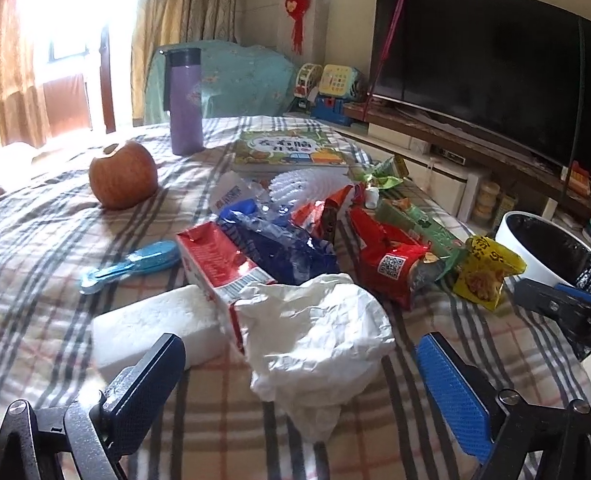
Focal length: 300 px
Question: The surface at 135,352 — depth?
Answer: 13.7 centimetres

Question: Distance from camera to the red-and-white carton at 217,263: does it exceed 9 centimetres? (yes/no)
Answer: yes

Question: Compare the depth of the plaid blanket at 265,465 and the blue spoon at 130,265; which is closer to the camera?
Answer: the plaid blanket

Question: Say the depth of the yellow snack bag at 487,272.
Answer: 21.9 centimetres

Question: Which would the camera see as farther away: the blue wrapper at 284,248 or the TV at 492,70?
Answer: the TV

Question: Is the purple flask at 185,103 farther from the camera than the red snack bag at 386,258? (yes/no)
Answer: yes

